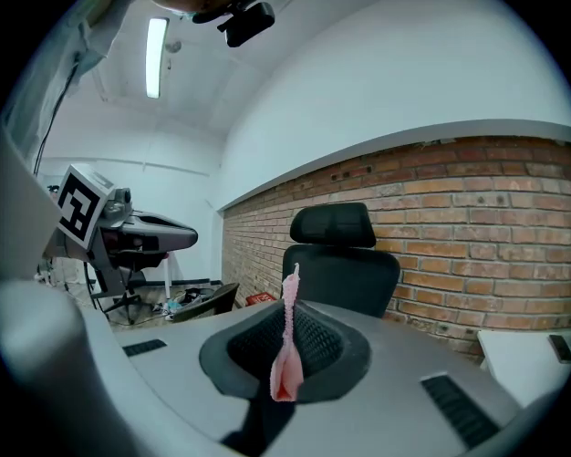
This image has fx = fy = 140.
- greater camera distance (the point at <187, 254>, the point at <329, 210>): point at <187, 254>
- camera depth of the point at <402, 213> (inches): 20.3
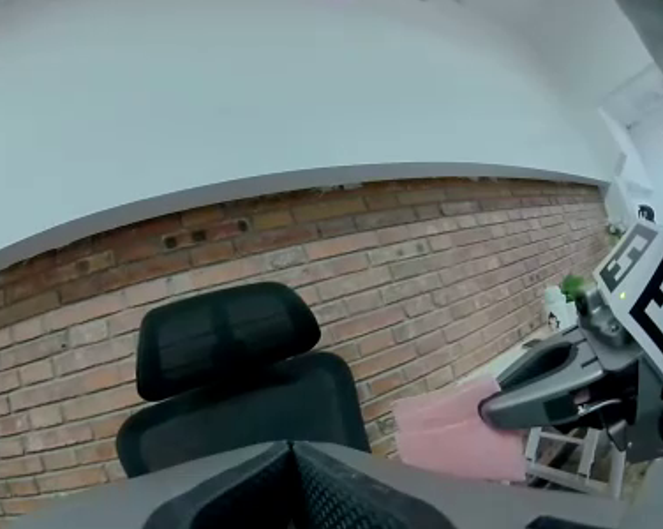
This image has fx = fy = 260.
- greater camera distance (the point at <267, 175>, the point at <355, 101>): point at <355, 101>
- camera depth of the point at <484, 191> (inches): 51.5
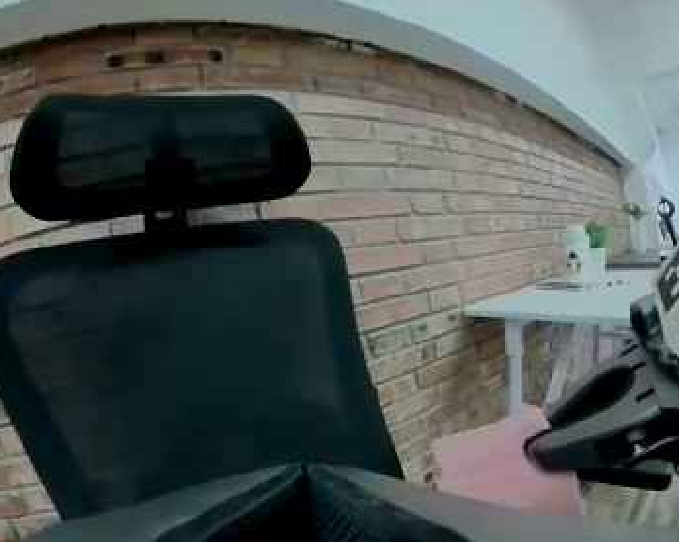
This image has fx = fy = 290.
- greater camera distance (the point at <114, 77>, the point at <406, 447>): point at <406, 447>
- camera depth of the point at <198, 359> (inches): 13.6
